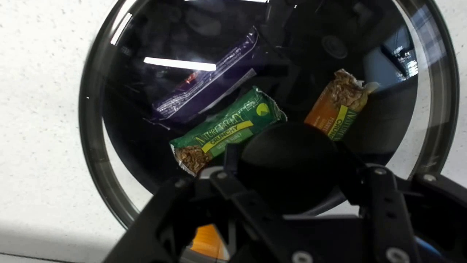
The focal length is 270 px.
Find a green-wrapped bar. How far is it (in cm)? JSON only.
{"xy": [233, 128], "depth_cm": 28.4}
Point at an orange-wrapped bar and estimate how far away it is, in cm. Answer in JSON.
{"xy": [332, 106], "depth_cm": 27.2}
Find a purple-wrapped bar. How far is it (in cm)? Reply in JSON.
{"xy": [208, 84], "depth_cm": 25.3}
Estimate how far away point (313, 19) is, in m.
0.247
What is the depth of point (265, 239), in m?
0.076
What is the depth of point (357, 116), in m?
0.282
